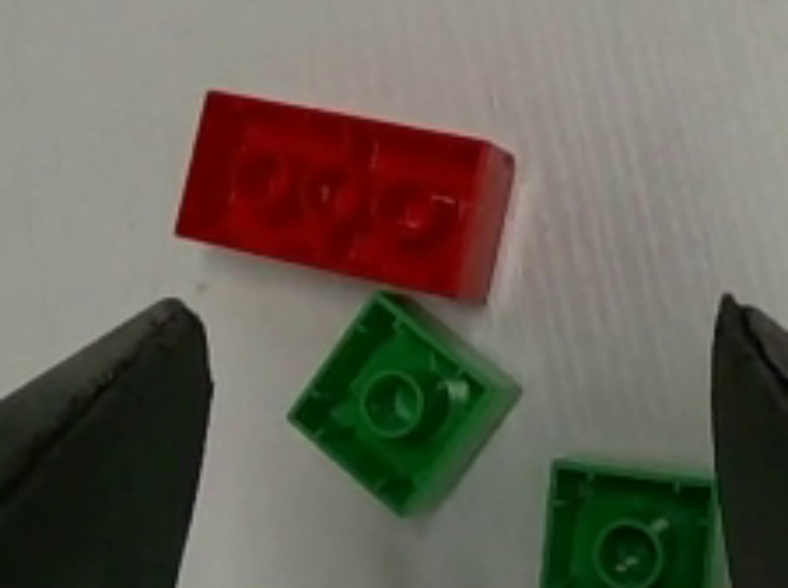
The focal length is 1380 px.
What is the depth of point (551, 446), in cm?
28.1
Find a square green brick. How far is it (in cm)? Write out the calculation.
Pixel: (401, 400)
Endpoints: (333, 352), (472, 459)
Size in the image = sqrt((472 - 333)^2 + (459 - 352)^2) = 175 px
Actual size ≈ 3.5 cm
Depth = focal length * actual size / size in the image = 1380 * 3.5 / 175 = 27.6 cm
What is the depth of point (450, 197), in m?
0.272
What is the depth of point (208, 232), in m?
0.286
